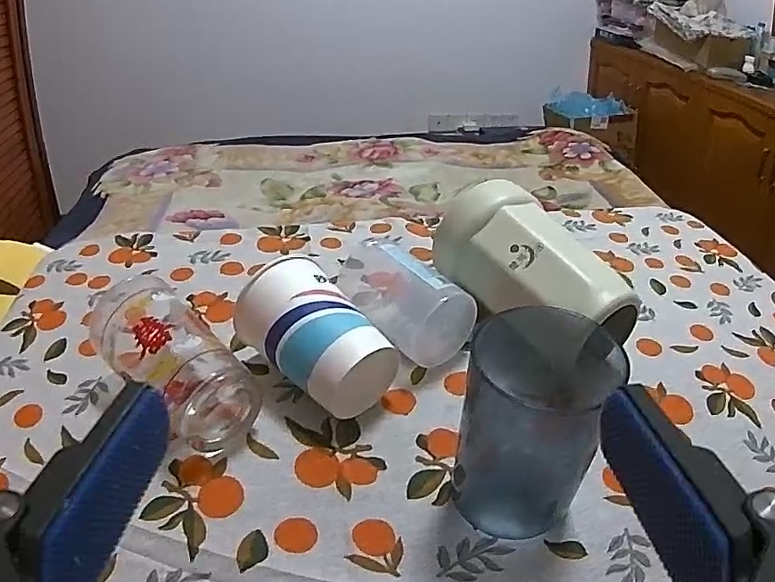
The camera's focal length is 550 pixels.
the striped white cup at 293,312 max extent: 10.1 cm
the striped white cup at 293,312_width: 5.5 cm
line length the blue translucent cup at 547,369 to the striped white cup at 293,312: 15.1 cm
